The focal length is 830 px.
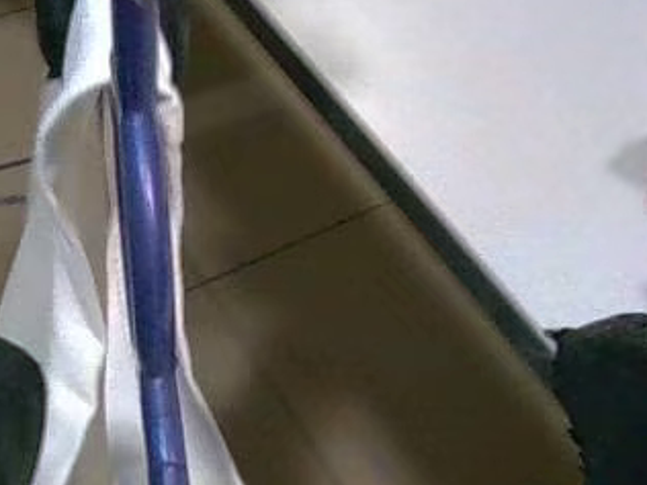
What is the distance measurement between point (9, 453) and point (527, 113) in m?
0.306

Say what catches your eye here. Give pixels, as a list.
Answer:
- hanger bar (154, 428)

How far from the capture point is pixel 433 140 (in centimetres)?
32.7

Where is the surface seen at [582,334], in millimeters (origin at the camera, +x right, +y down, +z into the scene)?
(30, 11, 98)

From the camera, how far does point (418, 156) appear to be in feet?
1.050

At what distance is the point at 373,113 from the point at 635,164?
4.50 inches

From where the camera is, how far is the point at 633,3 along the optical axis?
16.53 inches

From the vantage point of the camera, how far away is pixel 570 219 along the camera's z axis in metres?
0.324

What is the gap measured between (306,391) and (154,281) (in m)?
0.952

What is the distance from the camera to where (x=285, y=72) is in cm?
34.4

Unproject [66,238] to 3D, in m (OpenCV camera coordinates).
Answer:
(-0.041, -0.001, 0.128)

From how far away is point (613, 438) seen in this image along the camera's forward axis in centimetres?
8.8

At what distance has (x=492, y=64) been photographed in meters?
0.364

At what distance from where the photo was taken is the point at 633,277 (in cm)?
31.7

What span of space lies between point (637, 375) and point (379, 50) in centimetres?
27.8

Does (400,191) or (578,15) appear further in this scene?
(578,15)

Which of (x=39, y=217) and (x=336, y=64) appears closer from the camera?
(x=39, y=217)
